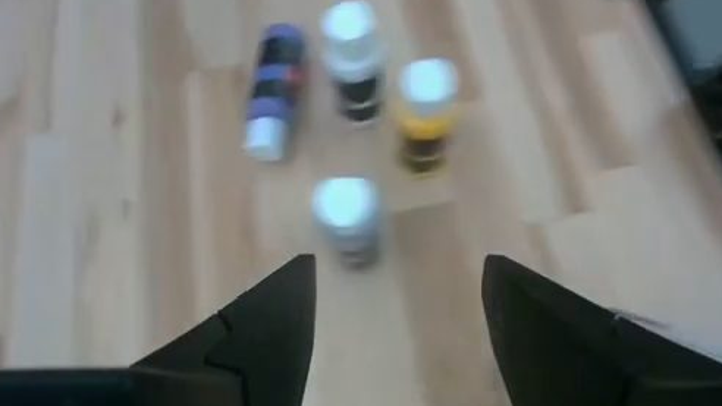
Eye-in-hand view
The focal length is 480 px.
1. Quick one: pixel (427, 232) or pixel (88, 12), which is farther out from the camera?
pixel (88, 12)
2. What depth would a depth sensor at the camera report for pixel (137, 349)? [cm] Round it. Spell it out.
thirty-one centimetres
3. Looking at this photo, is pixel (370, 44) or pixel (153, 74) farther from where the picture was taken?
pixel (153, 74)
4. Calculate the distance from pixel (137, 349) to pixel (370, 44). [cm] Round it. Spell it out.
twenty-four centimetres
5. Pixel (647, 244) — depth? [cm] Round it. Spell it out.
thirty-one centimetres
